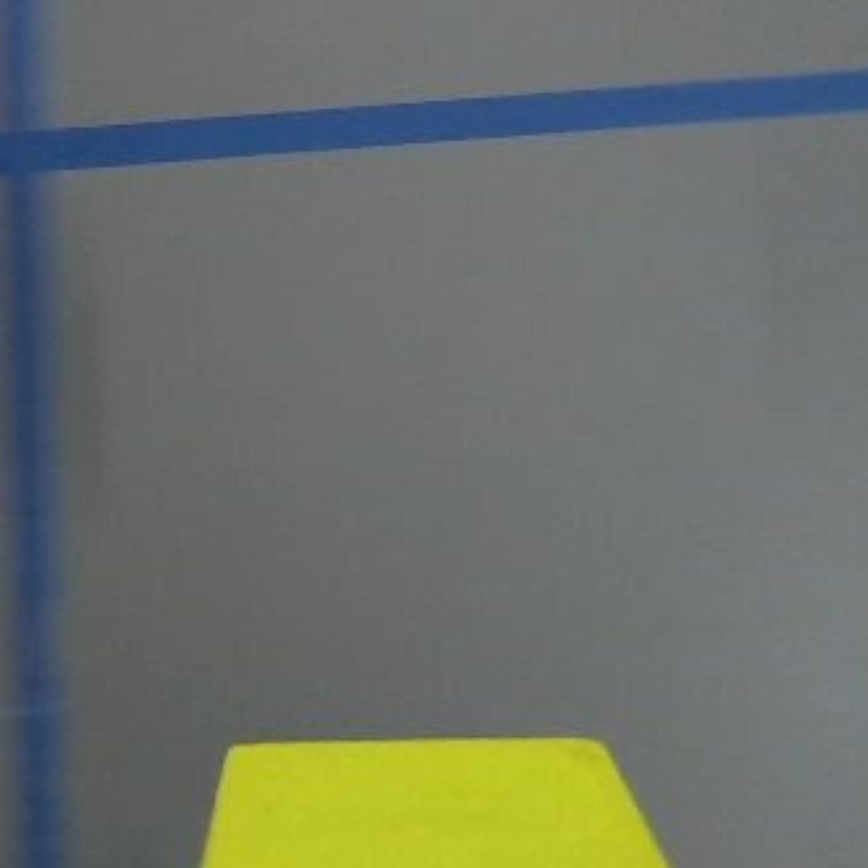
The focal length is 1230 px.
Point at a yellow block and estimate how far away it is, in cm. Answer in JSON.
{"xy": [449, 848], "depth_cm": 12.3}
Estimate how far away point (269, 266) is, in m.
0.289
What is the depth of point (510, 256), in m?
0.289
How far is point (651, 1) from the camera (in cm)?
28.5
